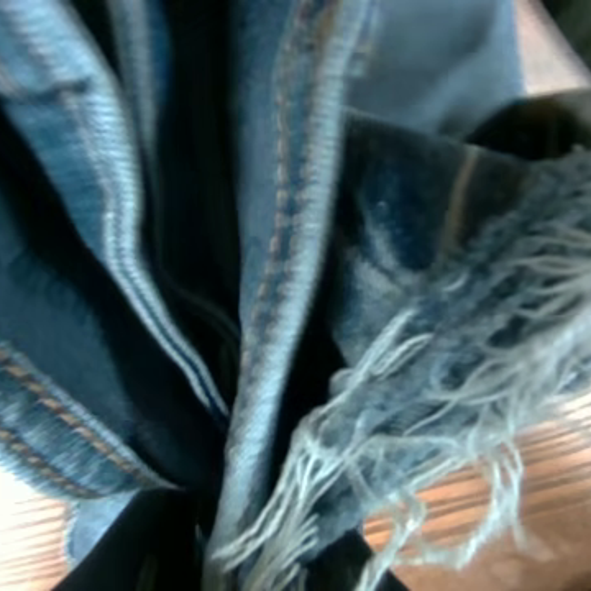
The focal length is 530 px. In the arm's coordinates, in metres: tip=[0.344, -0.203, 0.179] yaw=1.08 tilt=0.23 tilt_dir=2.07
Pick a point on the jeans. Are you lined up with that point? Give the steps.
Jeans: at (41, 247)
Spot straight below the gripper: (191, 266)
Gap right in the image ~ -0.068 m
Gap up in the image ~ 0.016 m
Image right, in the arm's axes = (cos(yaw), sin(yaw)) = (cos(1.08), sin(1.08)) = (0.471, 0.882)
Image up, in the arm's axes = (-sin(yaw), cos(yaw)) = (-0.882, 0.471)
Move = gap right * image right + gap up * image up = -0.068 * (0.471, 0.882) + 0.016 * (-0.882, 0.471) = (-0.046, -0.052) m
New position = tip + move = (0.344, -0.203) + (-0.046, -0.052) = (0.298, -0.255) m
Distance to move = sqrt((-0.046)**2 + (-0.052)**2) = 0.069 m
Lined up (within 0.02 m)? 0.069 >= 0.02, so no
